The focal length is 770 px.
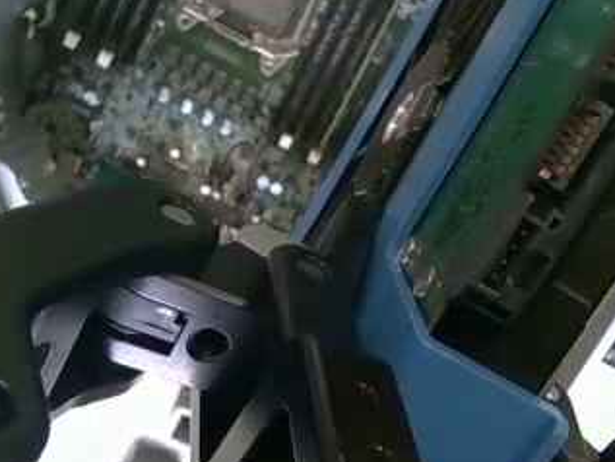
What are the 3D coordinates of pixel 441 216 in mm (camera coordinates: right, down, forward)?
(23, -2, 133)

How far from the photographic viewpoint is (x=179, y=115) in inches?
19.64

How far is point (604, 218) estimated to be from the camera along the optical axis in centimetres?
11.4

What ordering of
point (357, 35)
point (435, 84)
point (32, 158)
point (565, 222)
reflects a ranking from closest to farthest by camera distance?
point (565, 222), point (435, 84), point (32, 158), point (357, 35)

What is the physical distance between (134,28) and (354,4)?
0.13 metres

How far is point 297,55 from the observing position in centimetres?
49.1

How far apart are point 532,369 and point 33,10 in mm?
406

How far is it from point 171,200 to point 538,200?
5.6 centimetres

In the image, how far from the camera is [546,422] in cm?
10.9

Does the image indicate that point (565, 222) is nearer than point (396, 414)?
No

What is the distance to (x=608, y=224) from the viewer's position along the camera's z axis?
0.11 metres

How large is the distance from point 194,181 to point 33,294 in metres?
0.42

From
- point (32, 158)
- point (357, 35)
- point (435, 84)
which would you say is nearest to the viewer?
point (435, 84)

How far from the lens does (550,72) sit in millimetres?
121

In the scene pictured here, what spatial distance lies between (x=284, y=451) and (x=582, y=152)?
0.205 ft

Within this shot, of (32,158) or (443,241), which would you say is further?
(32,158)

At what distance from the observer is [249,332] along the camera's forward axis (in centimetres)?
11.2

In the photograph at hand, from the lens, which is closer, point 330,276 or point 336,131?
point 330,276

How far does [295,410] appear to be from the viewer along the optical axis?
92 mm

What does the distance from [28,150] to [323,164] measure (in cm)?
17.5

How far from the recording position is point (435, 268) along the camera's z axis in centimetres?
12.7

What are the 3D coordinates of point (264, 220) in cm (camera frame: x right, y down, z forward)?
(-2.7, -0.6, 51.2)

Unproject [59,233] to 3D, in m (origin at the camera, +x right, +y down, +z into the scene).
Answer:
(-0.030, 0.001, 0.098)
